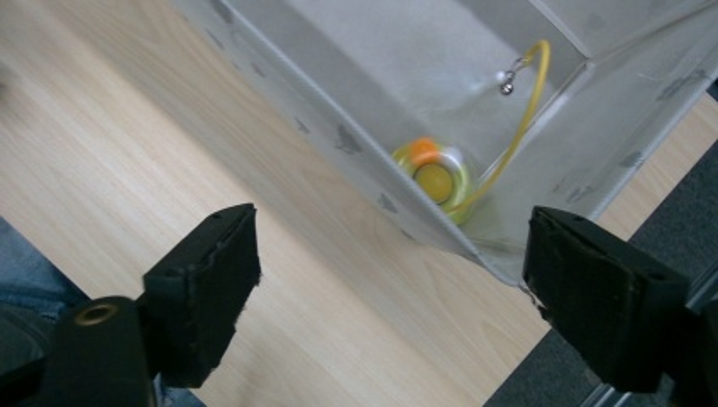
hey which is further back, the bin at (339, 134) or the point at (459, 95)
the point at (459, 95)
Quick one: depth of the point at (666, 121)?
Estimated at 0.192 m.
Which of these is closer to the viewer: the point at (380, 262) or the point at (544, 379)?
That would be the point at (380, 262).
